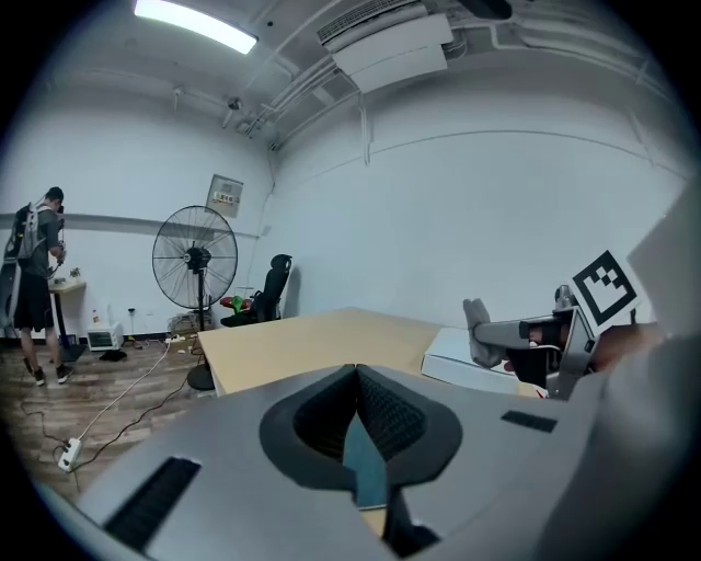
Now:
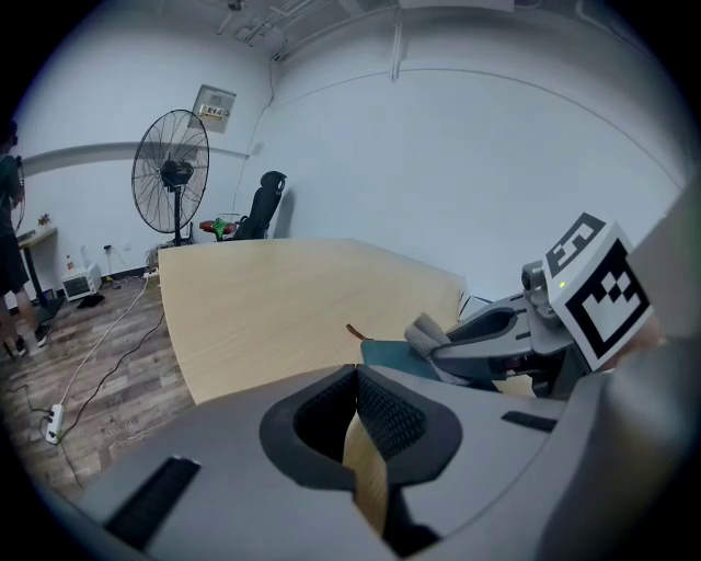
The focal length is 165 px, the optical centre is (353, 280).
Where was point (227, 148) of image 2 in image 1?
[239, 231]
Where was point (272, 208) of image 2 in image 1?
[282, 284]
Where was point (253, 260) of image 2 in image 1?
[271, 341]
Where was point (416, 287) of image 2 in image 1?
[396, 349]
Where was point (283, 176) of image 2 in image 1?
[289, 257]
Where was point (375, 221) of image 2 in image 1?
[369, 290]
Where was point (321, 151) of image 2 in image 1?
[318, 233]
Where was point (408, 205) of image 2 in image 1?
[393, 272]
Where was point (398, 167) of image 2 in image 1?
[380, 241]
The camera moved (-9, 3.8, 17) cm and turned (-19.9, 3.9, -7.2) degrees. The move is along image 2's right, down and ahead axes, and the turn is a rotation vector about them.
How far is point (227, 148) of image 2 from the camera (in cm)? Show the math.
In image 1: (239, 231)
Lens distortion: too large to triangulate
Estimated depth ≈ 137.0 cm
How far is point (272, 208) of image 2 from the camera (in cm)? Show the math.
In image 1: (282, 284)
Lens distortion: too large to triangulate
Estimated depth ≈ 133.5 cm
